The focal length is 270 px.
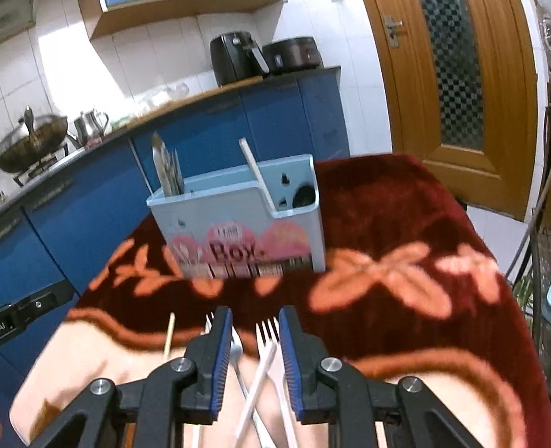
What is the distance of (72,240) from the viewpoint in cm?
61.7

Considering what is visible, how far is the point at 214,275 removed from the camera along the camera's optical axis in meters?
0.319

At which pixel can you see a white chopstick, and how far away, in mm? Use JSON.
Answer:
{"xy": [248, 411], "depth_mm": 167}

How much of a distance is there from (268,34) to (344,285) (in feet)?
5.967

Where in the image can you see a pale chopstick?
(259, 175)

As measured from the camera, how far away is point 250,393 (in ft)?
0.586

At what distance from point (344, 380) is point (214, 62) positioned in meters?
1.444

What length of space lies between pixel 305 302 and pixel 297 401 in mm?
188

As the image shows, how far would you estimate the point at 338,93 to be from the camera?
1453 mm

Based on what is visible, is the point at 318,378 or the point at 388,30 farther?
the point at 388,30

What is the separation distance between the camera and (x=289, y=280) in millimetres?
286

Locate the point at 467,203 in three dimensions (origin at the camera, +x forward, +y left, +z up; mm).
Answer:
(1249, -1094, 138)

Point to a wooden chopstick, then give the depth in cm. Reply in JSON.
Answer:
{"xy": [170, 336], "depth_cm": 24.6}

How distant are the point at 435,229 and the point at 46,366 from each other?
1.789ft

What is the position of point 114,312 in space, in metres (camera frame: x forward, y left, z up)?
(0.297, 0.212, -0.115)

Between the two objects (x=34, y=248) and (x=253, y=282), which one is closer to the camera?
(x=253, y=282)

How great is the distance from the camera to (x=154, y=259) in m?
0.400

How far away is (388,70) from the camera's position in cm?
119.7

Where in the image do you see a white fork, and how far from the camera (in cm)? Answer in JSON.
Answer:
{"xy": [275, 363], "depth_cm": 19.9}

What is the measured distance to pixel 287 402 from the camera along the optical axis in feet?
0.553

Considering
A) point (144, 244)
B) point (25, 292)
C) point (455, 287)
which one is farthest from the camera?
point (25, 292)
